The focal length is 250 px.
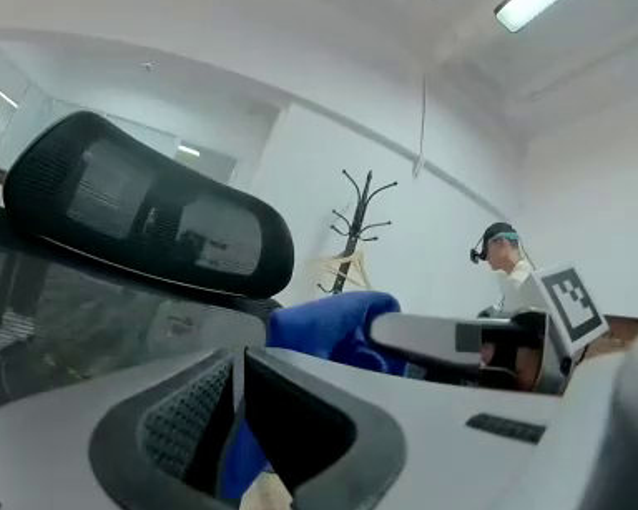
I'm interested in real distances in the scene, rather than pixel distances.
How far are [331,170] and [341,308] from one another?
5.092 feet

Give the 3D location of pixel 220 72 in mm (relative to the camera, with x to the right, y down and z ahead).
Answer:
(-587, -1232, 1328)

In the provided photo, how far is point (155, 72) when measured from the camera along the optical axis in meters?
2.13

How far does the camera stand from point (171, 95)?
241.4cm

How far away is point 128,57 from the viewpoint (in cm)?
114.9

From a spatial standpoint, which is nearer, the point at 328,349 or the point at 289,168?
the point at 328,349

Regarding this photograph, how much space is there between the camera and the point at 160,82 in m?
2.24

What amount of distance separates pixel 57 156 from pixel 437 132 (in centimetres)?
237.3

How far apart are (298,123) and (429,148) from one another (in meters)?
1.07

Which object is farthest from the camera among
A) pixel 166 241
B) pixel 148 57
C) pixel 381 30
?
pixel 381 30

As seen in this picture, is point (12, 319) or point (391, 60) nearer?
point (12, 319)

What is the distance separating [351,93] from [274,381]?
1.97 m

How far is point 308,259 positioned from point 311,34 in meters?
1.68

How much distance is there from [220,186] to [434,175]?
78.87 inches

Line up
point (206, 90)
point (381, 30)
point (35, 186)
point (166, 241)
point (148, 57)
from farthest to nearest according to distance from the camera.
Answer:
point (206, 90), point (381, 30), point (148, 57), point (166, 241), point (35, 186)

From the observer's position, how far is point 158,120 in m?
2.63

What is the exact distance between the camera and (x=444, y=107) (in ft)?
6.57

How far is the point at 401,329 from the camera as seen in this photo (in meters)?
0.18

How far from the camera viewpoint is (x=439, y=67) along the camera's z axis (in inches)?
77.09

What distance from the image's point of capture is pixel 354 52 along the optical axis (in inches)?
65.35

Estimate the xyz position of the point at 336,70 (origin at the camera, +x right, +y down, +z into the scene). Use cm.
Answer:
(20.4, -131.5, 159.7)

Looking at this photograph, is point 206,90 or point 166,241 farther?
point 206,90

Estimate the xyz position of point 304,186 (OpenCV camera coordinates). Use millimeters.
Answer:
(-77, -425, 1551)
